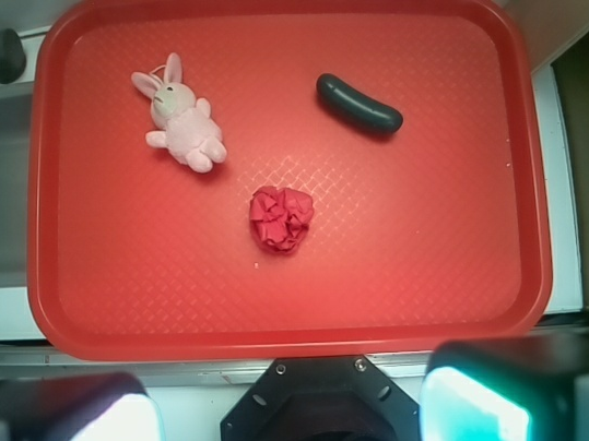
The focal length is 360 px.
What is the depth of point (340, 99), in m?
0.271
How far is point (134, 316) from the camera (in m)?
0.276
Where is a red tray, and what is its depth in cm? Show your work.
Position in the image: (291, 328)
Endpoints: (31, 180), (543, 180)
Size in pixels = 543 - 31 = 512 px
Real size ≈ 40.5 cm
Distance from the camera = focal length × real size / size in pixels = 360 × 40.5 / 512 = 28.5 cm
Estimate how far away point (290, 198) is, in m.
0.248
